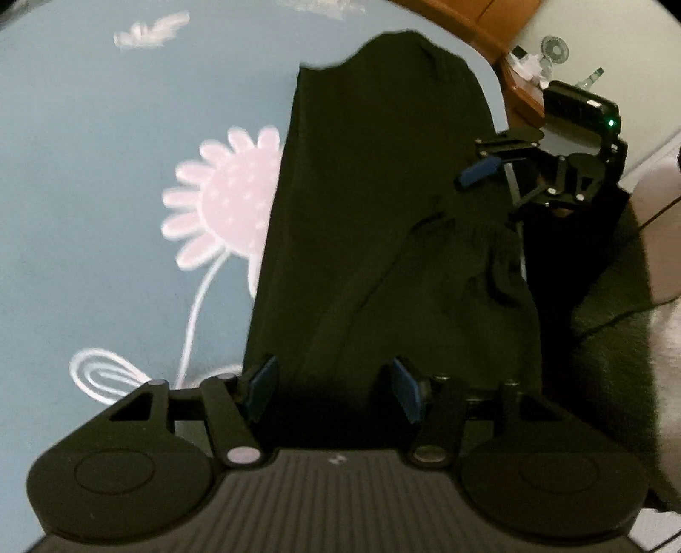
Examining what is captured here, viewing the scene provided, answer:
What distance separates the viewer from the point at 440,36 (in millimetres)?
593

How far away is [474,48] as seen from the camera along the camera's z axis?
0.658 metres

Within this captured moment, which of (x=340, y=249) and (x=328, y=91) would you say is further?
(x=328, y=91)

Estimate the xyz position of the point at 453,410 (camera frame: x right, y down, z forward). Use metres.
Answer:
(0.034, 0.035, 0.082)

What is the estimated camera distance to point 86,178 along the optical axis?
0.523 ft

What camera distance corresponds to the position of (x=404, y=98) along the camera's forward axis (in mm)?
319

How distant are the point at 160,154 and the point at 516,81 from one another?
92.7cm

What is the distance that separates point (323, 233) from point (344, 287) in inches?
1.55

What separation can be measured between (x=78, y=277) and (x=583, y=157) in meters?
0.448

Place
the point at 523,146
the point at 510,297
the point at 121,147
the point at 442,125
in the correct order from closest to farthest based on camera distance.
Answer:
1. the point at 121,147
2. the point at 510,297
3. the point at 523,146
4. the point at 442,125

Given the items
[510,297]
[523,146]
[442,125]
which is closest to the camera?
[510,297]

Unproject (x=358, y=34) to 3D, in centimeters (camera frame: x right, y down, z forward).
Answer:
(3.4, -41.7, 39.6)

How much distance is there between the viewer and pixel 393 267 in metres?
0.213

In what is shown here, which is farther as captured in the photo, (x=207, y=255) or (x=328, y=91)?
(x=328, y=91)

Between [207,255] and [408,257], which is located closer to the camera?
[207,255]

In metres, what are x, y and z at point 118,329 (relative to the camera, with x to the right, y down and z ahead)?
(-0.118, 0.022, 0.141)

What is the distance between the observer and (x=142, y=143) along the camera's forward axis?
7.35 inches

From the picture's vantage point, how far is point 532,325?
23.0cm

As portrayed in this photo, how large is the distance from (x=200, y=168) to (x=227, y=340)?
124mm

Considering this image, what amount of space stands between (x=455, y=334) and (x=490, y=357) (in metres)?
0.036

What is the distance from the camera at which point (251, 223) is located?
199mm

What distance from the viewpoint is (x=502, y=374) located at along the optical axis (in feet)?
0.691

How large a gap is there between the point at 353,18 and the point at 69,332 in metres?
0.630
